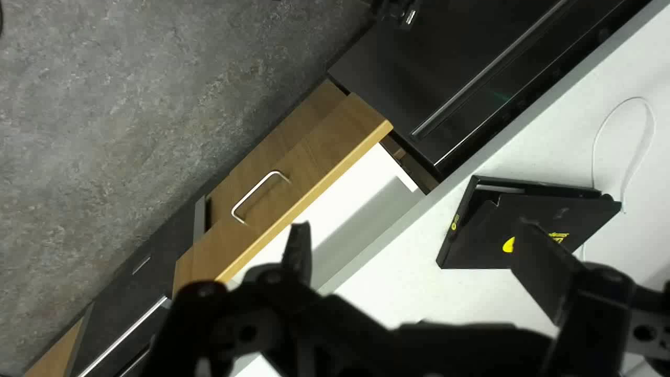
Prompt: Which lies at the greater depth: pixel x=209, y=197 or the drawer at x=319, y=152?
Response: Pixel x=209, y=197.

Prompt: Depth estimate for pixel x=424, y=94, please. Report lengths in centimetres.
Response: 75.0 cm.

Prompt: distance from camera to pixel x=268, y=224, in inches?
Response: 22.4 in.

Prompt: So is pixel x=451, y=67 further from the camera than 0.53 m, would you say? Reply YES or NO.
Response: YES.

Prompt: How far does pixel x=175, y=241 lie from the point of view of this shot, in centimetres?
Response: 119.9 cm.

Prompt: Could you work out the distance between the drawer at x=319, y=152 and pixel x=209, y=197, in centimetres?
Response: 81.3 cm.

